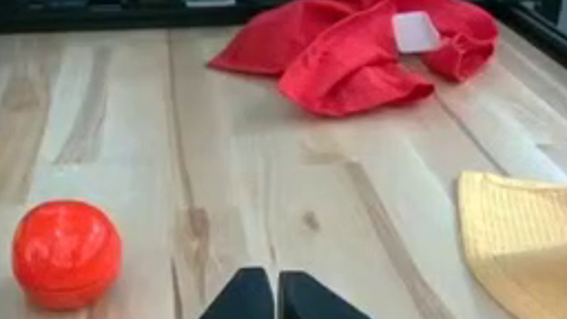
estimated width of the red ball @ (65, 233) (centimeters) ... 5.2
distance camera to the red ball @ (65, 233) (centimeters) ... 35.2
